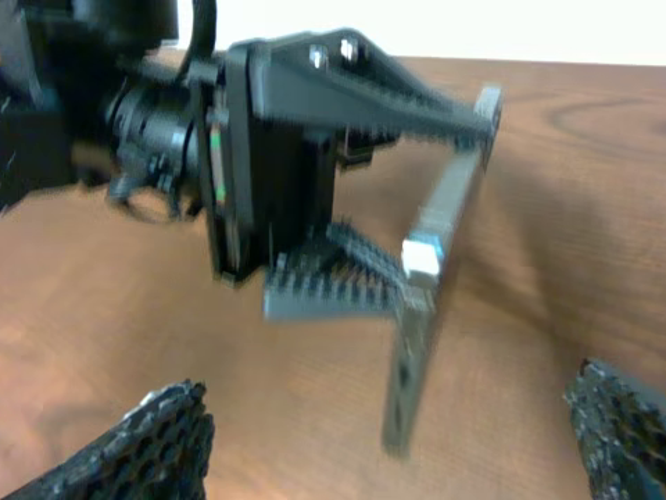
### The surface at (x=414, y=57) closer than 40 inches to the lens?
Yes.

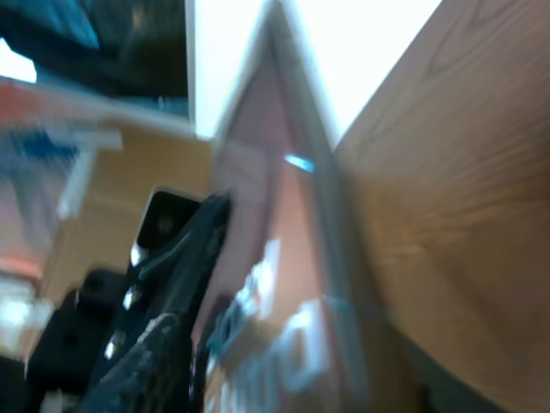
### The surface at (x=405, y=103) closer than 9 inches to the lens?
No.

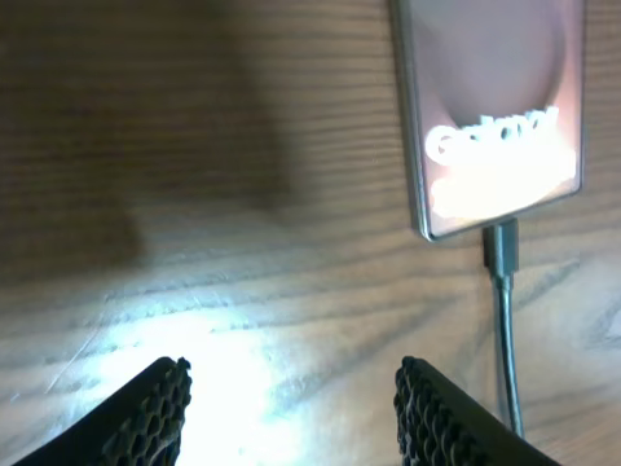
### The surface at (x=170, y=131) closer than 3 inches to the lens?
No.

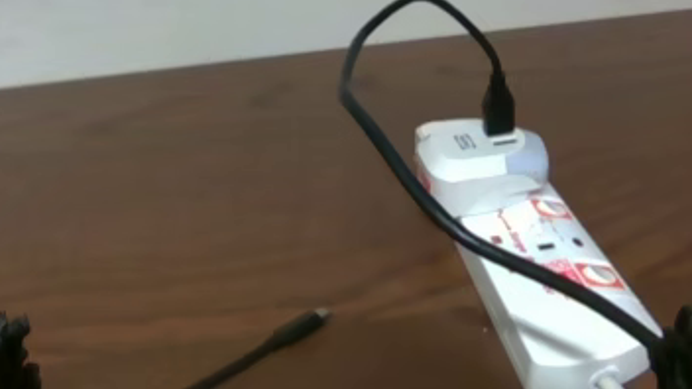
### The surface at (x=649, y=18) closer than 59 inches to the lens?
Yes.

